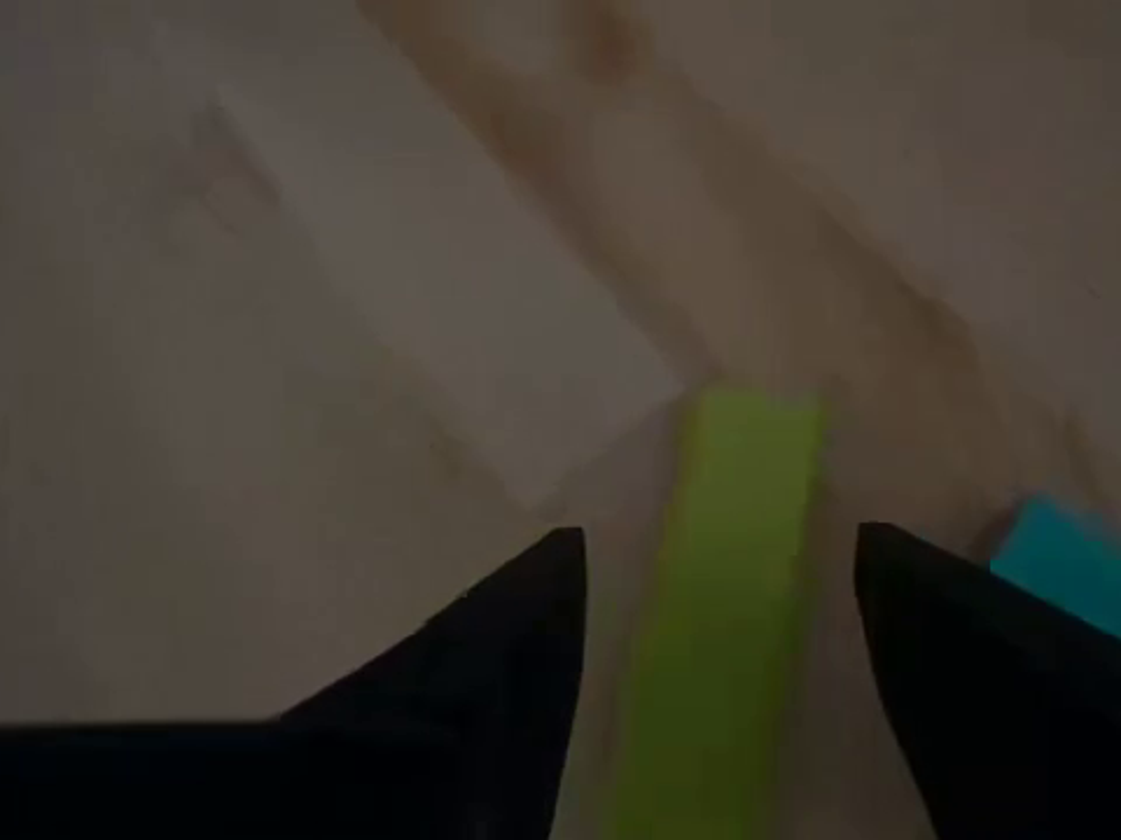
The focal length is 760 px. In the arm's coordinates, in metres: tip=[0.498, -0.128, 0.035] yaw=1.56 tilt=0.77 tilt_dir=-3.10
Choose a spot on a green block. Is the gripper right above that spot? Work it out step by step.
Green block: pixel (708, 687)
Spot straight below the gripper: (726, 588)
Error right in the picture ≈ -0.004 m
Error up in the picture ≈ -0.016 m
Picture right, in the arm's axes = (cos(yaw), sin(yaw)) = (cos(1.56), sin(1.56)) = (0.011, 1.000)
Picture up, in the arm's axes = (-sin(yaw), cos(yaw)) = (-1.000, 0.011)
Move = error right × picture right + error up × picture up = -0.004 × (0.011, 1.000) + (-0.016) × (-1.000, 0.011) = (0.016, -0.004) m
New position = tip + move = (0.498, -0.128) + (0.016, -0.004) = (0.514, -0.132) m
Distance to move = √(0.016² + (-0.004)²) = 0.016 m
Lined up (within 0.02 m)? 0.016 < 0.02, so yes
